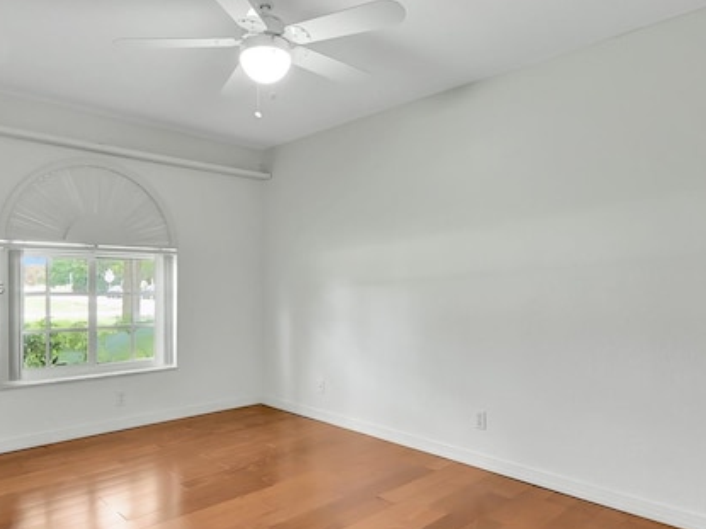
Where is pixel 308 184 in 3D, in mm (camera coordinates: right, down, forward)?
(-410, -717, 4641)

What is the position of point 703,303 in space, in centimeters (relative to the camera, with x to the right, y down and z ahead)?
(171, 20, 257)

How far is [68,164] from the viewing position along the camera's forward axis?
3.79m

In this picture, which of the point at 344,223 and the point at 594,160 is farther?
the point at 344,223

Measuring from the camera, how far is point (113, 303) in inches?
164

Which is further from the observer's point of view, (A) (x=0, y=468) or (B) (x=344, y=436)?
(B) (x=344, y=436)

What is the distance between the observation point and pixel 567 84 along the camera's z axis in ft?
10.1

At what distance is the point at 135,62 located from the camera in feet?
10.1

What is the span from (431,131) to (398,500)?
247 cm

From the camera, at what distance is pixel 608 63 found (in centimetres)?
292

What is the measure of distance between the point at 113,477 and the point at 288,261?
2399 mm

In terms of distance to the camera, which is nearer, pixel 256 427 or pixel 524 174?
pixel 524 174

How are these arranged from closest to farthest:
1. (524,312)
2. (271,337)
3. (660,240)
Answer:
(660,240) < (524,312) < (271,337)

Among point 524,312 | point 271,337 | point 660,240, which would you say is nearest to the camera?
point 660,240

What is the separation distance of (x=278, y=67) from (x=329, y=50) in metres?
0.71

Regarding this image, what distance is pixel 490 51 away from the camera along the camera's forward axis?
10.0ft

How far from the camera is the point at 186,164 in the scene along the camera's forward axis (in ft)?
14.4

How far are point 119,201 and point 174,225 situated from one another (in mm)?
492

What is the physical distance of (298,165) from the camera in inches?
187

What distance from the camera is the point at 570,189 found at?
3.05m

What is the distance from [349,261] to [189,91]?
1.77 meters

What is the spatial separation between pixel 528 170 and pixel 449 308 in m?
1.03

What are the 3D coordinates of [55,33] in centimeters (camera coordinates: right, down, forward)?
(-160, -123, 272)
